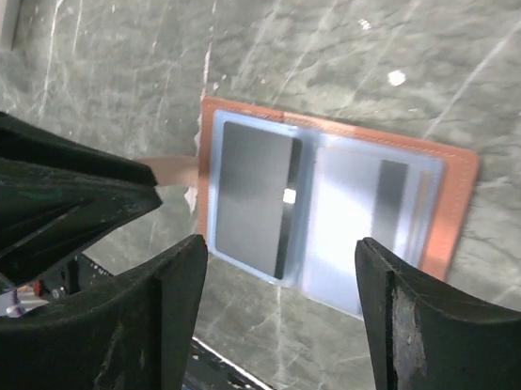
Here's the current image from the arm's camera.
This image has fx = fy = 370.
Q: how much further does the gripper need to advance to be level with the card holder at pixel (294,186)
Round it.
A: Around 0.05 m forward.
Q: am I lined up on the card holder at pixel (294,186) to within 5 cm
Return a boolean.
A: True
